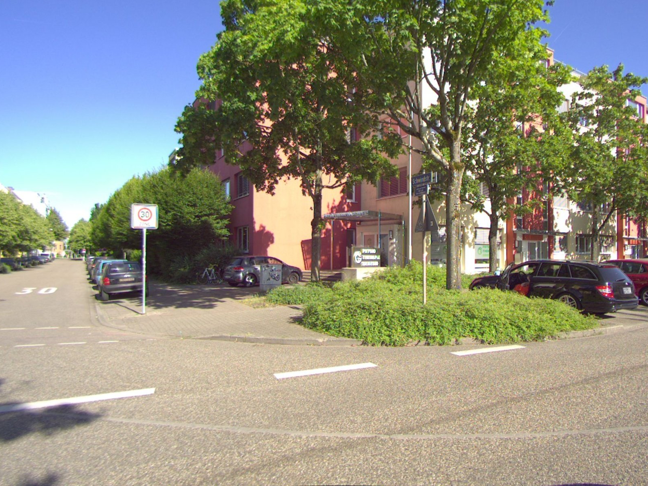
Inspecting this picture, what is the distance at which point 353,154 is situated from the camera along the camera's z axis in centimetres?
1270

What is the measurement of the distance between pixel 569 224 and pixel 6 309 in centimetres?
3464

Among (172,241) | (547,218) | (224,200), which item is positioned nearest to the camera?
(172,241)

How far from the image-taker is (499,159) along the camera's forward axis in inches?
732

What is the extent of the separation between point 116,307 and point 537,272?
1266 centimetres

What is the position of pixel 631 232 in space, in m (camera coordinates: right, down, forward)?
(28.35, -0.91, 35.43)

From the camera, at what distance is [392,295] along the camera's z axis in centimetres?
907

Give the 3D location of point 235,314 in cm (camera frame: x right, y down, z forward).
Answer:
(-232, 180, 1060)

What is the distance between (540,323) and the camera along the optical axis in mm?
7719

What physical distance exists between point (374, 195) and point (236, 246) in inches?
381

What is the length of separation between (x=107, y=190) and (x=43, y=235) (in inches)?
1057

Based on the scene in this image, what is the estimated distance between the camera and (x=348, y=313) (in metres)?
8.08

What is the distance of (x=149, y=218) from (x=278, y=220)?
1307cm

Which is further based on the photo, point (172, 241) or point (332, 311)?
point (172, 241)

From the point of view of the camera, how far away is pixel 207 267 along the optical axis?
881 inches

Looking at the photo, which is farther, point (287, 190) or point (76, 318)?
point (287, 190)

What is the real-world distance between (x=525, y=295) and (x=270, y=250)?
16.4 metres

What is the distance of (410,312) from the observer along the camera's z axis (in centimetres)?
771

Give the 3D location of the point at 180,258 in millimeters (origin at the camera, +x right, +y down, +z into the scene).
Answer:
(-8571, 904, 24373)

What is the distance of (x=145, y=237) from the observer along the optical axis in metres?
24.6

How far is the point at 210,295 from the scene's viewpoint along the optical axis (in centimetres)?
1453

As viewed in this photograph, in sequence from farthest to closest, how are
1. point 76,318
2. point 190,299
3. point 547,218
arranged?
point 547,218 > point 190,299 > point 76,318

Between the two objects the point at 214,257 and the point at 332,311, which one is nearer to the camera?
the point at 332,311
